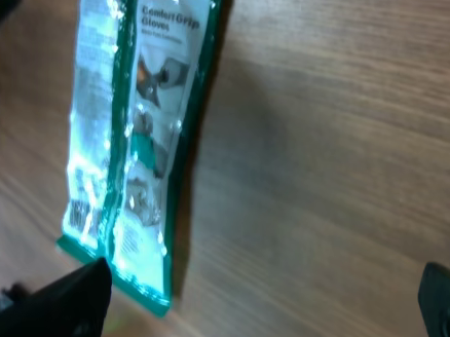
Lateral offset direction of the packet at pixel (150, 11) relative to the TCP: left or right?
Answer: left
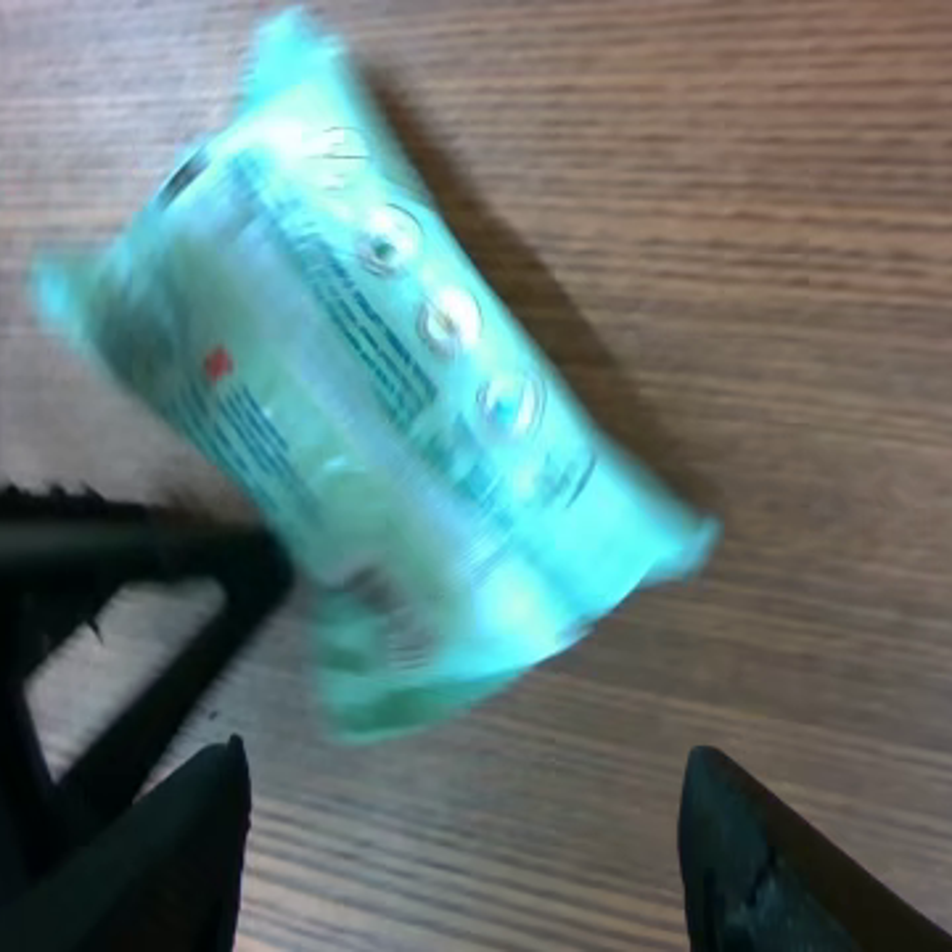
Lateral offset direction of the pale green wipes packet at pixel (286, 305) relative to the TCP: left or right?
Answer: left
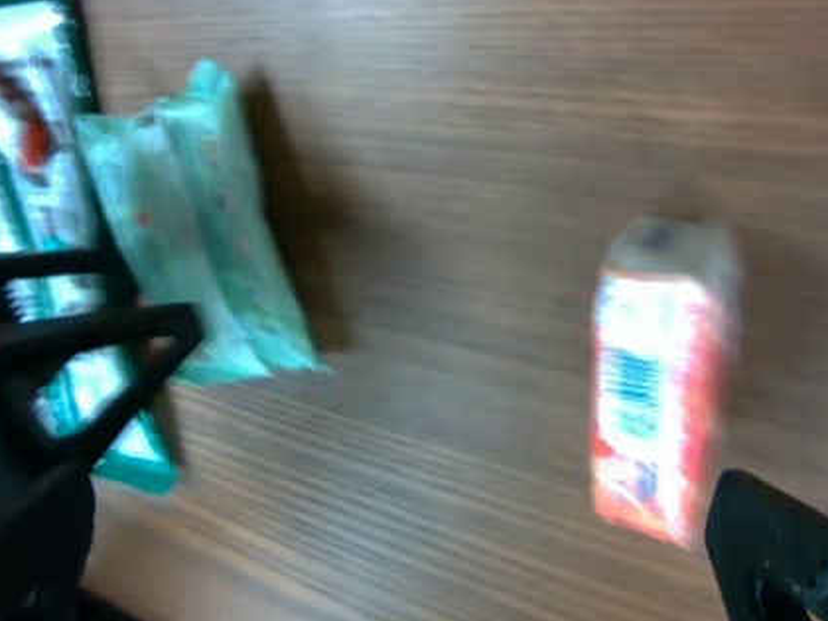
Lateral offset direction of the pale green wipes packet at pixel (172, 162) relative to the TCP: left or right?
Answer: left
